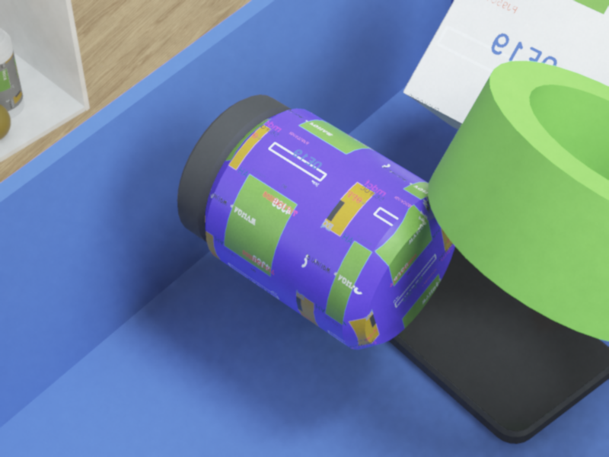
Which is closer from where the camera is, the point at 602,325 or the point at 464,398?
the point at 602,325

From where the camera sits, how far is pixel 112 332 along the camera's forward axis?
0.655 m

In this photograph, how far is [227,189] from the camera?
0.551 m

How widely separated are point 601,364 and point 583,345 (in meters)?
0.012

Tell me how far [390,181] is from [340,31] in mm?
168

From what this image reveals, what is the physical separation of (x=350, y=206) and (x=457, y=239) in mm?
47

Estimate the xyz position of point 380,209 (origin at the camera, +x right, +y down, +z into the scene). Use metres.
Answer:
(0.028, -0.007, 0.529)

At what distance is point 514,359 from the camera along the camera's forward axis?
2.065 feet

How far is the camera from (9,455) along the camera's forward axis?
61.1 cm

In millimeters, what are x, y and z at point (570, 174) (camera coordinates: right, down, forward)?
(87, -18, 473)

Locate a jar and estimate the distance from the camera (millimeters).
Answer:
[314,219], 534 millimeters

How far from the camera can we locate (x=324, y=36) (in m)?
0.679

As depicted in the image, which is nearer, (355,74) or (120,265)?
(120,265)

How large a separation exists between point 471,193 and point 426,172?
22.3 cm

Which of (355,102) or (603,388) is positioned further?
(355,102)

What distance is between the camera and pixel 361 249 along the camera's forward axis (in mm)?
524

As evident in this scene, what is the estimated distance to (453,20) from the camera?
0.621 meters

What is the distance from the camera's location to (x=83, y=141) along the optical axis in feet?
1.878
